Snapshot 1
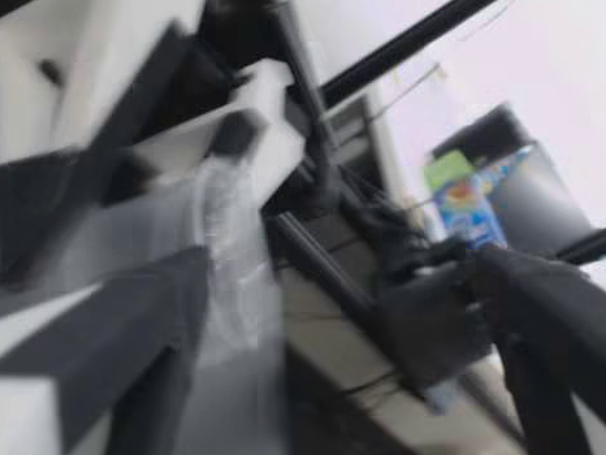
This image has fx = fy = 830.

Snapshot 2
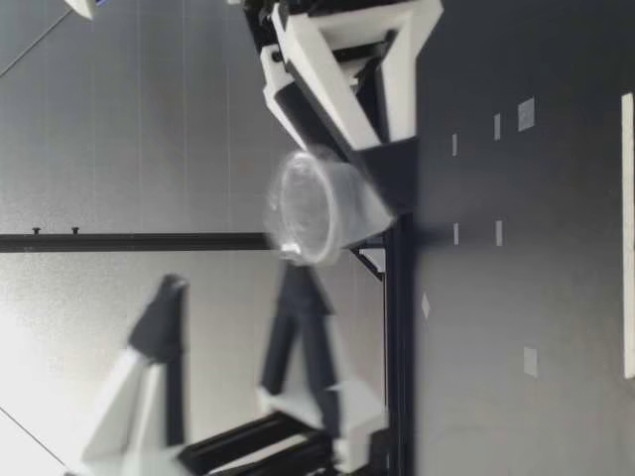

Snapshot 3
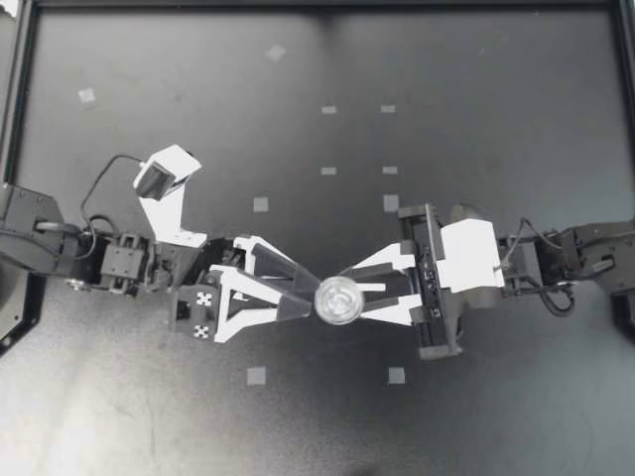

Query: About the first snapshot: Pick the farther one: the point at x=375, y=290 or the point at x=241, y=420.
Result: The point at x=375, y=290
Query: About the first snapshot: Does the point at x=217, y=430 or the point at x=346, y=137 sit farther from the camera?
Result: The point at x=346, y=137
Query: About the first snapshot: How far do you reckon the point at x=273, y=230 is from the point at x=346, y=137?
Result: 57.9 centimetres
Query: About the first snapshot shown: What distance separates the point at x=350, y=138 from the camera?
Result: 122.3 centimetres
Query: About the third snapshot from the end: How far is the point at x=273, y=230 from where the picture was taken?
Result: 67.2 centimetres
